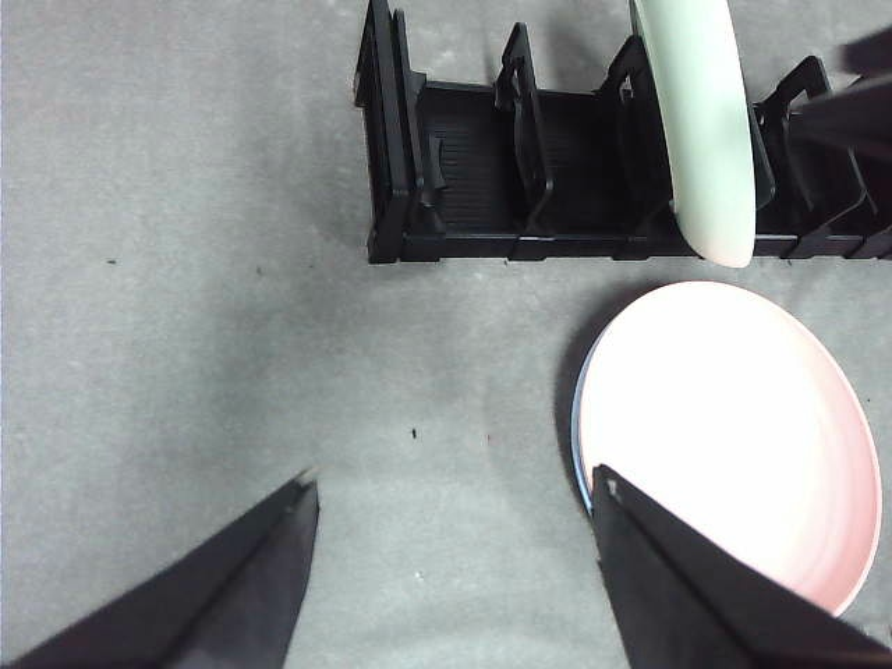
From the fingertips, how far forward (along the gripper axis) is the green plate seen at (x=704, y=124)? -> Approximately 18.8 centimeters.
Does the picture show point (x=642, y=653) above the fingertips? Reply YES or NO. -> NO.
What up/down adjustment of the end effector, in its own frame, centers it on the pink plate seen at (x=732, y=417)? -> Go 11.9 centimeters down.
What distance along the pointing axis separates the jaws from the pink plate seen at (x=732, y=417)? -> 25.3 centimeters ahead.
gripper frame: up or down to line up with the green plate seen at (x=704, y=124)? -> Shift up.
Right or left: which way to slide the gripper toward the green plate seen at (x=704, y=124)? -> Going by the photo, right.
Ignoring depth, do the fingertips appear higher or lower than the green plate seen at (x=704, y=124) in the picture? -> In the picture, the fingertips appear lower than the green plate seen at (x=704, y=124).
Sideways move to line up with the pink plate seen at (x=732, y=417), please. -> Approximately 17.3 centimeters to the right.
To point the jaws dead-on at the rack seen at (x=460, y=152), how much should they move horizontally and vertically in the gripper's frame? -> Shift 0.2 centimeters to the right and 3.9 centimeters up.
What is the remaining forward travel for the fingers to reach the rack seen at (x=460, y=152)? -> Around 30.9 centimeters to go.
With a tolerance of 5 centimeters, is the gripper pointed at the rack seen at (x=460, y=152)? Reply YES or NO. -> YES.
